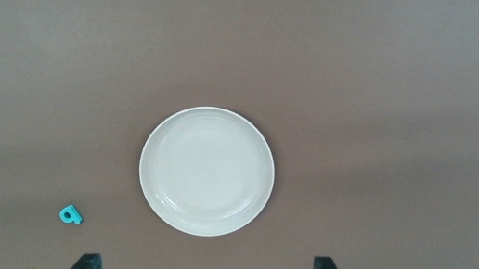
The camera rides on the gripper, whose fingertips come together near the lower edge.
Query: To grab the beige plate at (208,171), do I steer left or right?
1) left 2) right
Result: 1) left
Query: What's the forward offset of the beige plate from the fingertips along the tool axis?
1) 38.3cm 2) 18.4cm
Result: 1) 38.3cm
